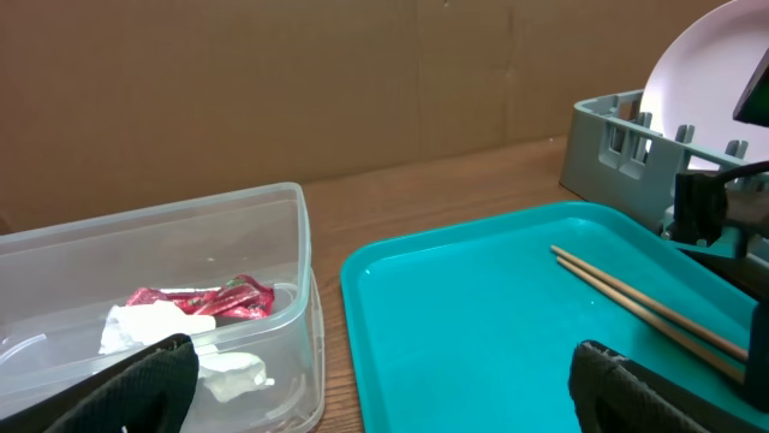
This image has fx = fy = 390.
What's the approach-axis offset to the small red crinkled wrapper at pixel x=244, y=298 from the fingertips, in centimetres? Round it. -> 19 centimetres or so.
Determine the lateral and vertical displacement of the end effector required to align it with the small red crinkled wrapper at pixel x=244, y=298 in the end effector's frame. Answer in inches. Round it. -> Move 5 inches to the left and 5 inches down.
